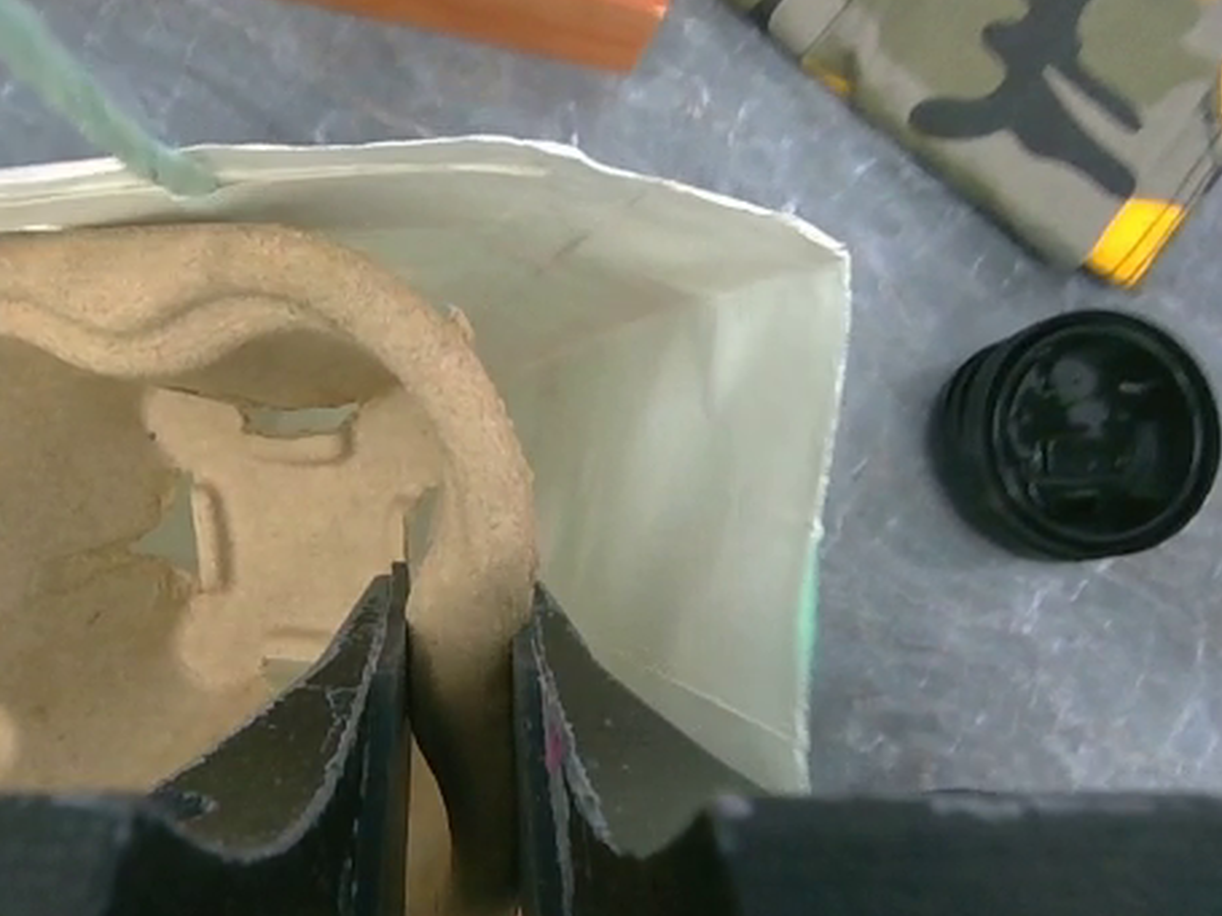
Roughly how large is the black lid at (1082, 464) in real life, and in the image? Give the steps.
Physical span ≈ 8.7 cm
Edge pixels: (1061, 317), (1095, 556)
Apparent span = √((1095 − 1061)² + (556 − 317)²) = 241 px
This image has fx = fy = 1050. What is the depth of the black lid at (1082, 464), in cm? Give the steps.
Distance = focal length × physical span ÷ apparent span = 1050 × 8.7 ÷ 241 = 37.9 cm
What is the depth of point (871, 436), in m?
0.42
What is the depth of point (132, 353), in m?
0.13
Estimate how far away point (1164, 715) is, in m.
0.42
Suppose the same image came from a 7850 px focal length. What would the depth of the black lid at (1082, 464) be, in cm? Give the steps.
Distance = focal length × physical span ÷ apparent span = 7850 × 8.7 ÷ 241 = 283.4 cm
